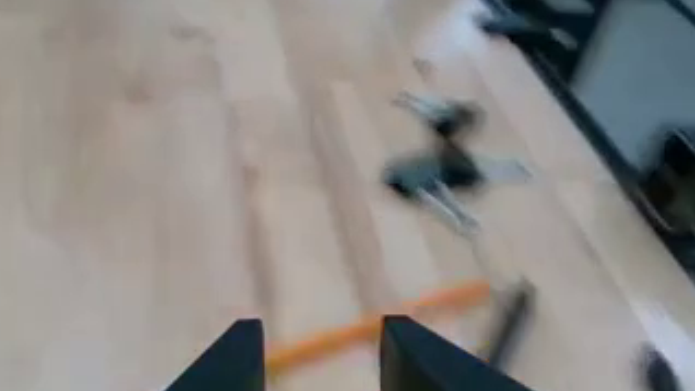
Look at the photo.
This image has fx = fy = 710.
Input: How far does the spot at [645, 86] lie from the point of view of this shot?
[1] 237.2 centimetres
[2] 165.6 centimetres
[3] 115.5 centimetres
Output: [1]
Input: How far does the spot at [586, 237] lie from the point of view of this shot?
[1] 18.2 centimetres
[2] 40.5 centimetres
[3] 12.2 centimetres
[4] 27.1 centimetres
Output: [2]
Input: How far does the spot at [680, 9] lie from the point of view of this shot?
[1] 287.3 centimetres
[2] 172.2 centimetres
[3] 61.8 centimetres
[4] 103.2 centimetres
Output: [1]
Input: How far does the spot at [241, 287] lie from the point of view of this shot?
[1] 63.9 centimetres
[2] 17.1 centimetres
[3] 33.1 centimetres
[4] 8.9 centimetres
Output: [3]
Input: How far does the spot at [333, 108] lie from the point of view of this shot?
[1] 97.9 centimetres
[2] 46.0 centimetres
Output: [2]
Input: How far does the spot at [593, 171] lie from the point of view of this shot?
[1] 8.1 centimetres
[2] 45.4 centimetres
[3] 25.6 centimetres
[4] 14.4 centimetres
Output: [2]
